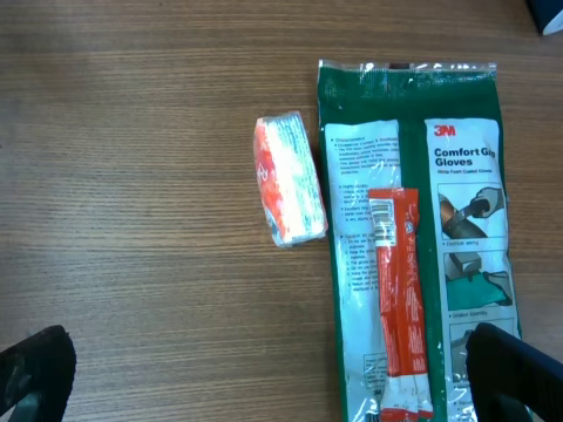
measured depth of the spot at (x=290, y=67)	0.273 meters
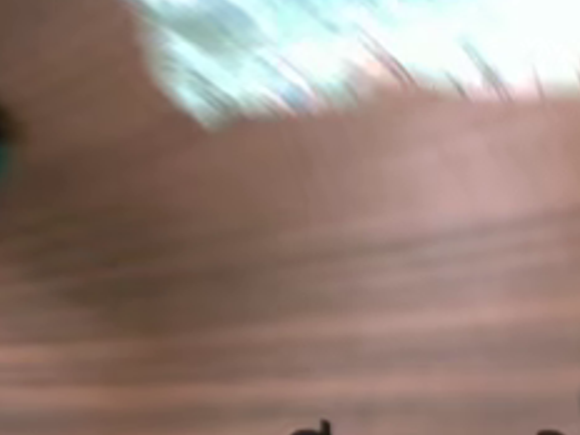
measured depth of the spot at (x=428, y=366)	0.211 meters
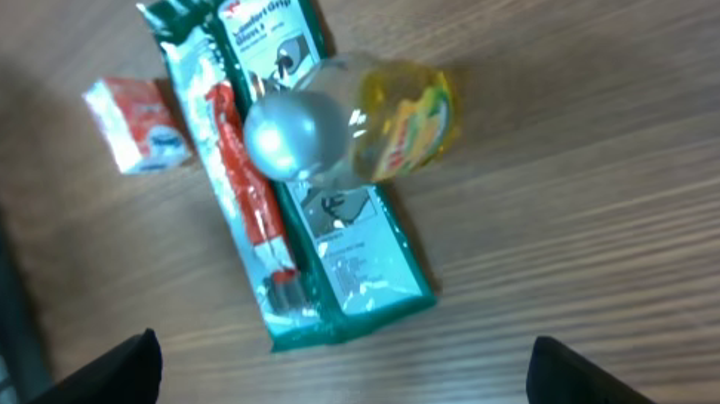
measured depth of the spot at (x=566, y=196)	0.276 meters
